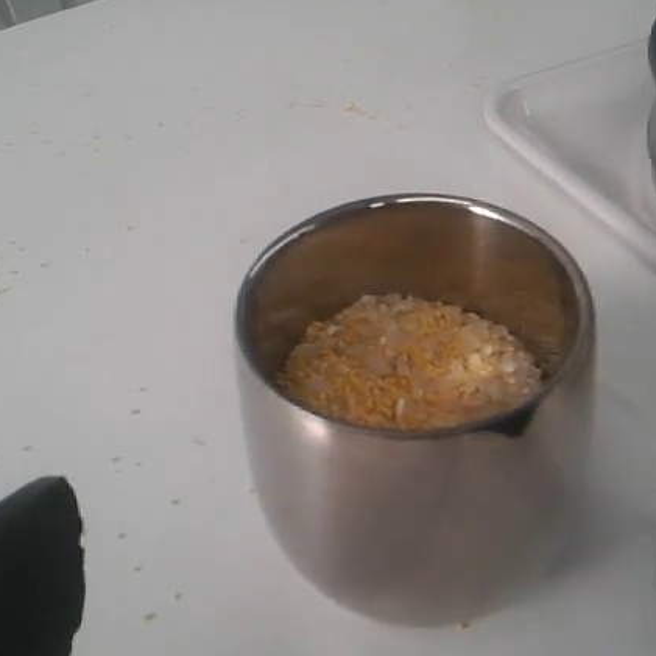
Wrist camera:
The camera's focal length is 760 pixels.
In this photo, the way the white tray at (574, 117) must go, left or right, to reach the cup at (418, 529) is left.
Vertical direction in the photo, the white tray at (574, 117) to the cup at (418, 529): down.
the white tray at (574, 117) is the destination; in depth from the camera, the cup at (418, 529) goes farther
